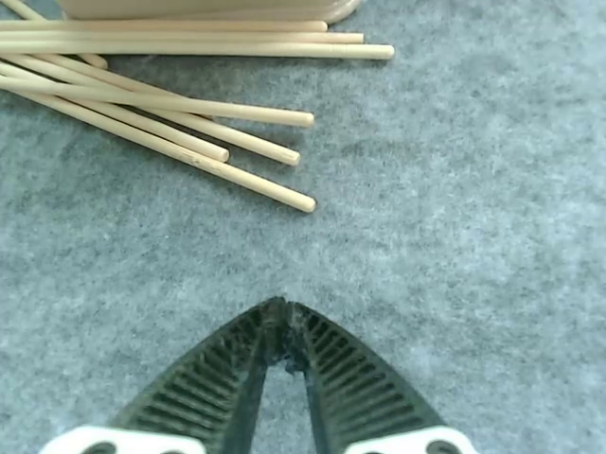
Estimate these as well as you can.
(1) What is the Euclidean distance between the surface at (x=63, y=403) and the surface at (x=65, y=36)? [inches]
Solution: They're about 6.1 in apart.
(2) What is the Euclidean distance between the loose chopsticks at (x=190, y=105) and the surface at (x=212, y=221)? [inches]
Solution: They're about 2.0 in apart.
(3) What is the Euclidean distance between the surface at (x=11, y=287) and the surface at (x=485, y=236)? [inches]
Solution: They're about 7.1 in apart.
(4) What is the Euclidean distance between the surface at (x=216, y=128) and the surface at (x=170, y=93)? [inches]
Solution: They're about 1.1 in apart.
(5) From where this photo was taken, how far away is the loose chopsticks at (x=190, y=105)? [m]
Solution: 0.176 m from the camera.
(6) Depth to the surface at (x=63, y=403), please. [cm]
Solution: 14.9 cm, roughly.
